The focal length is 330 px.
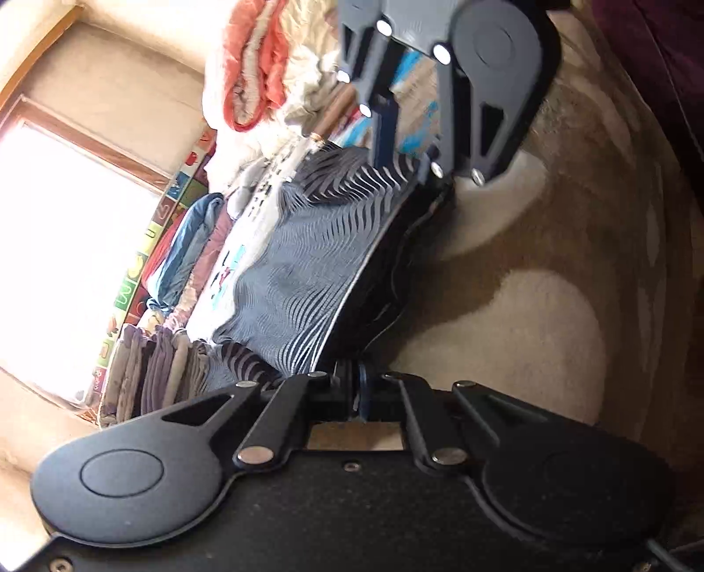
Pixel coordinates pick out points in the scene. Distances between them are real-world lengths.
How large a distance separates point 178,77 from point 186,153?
22.72 inches

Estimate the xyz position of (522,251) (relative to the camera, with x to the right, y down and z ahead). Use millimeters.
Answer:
(79, -15, 140)

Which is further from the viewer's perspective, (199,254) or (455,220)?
(199,254)

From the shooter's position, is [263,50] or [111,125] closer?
[263,50]

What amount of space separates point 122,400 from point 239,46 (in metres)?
1.048

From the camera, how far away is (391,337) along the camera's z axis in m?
0.186

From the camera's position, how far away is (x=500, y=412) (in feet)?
0.255

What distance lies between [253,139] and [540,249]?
1.393 m

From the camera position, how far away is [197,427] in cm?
6.6

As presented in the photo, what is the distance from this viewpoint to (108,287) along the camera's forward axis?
1517mm

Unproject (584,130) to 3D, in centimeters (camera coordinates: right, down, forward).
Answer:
(13.7, -9.1, 14.4)

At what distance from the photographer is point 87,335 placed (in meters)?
1.425

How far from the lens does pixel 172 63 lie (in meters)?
1.547

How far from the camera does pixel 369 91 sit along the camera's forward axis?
15.8 cm

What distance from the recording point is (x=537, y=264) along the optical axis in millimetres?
131

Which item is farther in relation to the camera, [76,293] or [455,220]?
[76,293]

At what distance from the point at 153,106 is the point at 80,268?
3.521ft
